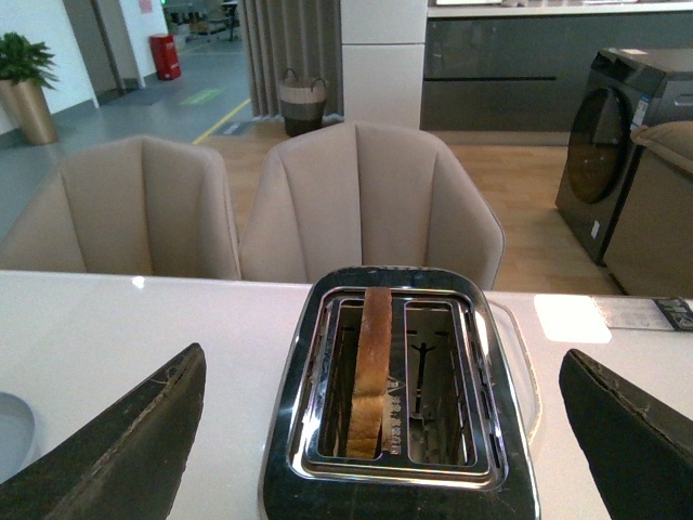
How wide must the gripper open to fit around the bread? About 18 mm
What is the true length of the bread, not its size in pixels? About 115 mm
